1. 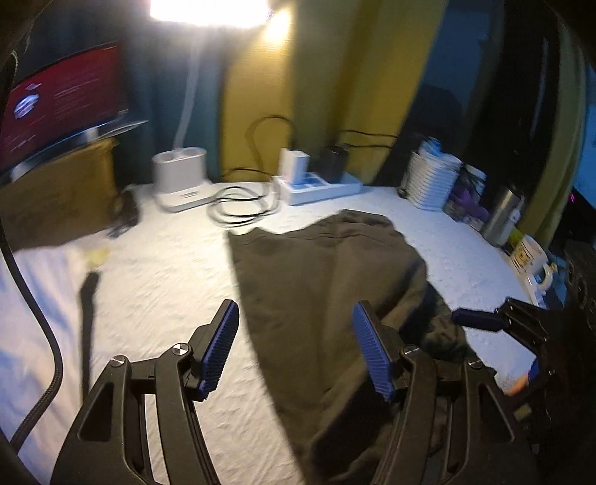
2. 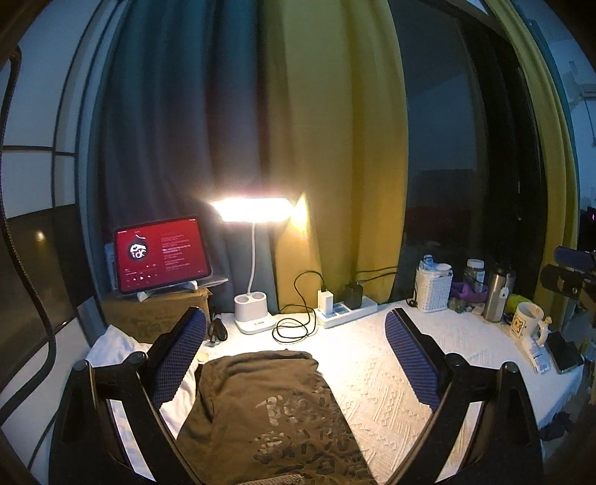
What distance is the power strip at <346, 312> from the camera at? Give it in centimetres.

61.3

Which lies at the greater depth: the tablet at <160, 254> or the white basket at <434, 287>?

white basket

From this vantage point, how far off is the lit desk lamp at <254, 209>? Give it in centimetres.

48.9

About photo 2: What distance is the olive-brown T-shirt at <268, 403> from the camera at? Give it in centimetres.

31.9

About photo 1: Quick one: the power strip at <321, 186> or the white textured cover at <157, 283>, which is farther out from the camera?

power strip

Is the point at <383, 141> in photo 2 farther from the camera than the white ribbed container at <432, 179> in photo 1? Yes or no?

Yes

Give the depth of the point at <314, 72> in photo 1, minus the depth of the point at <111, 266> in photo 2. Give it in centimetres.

-12.1

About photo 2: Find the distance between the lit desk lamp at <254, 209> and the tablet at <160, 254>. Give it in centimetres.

25.8

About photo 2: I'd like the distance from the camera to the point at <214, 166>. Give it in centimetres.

49.5

